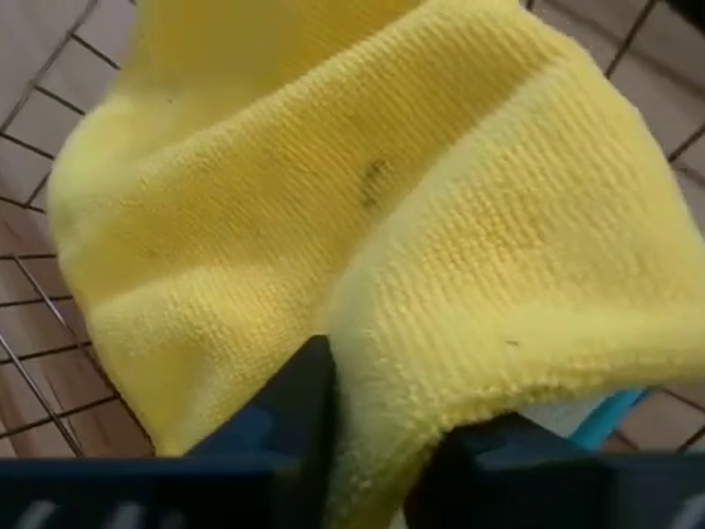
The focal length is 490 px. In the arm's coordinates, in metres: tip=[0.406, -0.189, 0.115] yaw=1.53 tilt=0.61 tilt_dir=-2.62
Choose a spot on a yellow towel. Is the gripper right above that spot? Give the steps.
Yellow towel: at (387, 355)
Going straight down, the gripper lands at: (424, 351)
Gap right in the image: about 0.014 m (as if seen from straight overhead; perspective puts the point's pixel left of the landing spot)
Gap up in the image: about 0.001 m
Image right, in the arm's axes = (cos(yaw), sin(yaw)) = (cos(1.53), sin(1.53)) = (0.041, 0.999)
Image up, in the arm's axes = (-sin(yaw), cos(yaw)) = (-0.999, 0.041)
Move = gap right * image right + gap up * image up = 0.014 * (0.041, 0.999) + 0.001 * (-0.999, 0.041) = (0.000, 0.014) m
Goal = tip + move = (0.406, -0.189) + (0.000, 0.014) = (0.406, -0.175) m
Distance to move = sqrt(0.000^2 + 0.014^2) = 0.014 m
Lined up (within 0.02 m)? 0.014 < 0.02, so yes
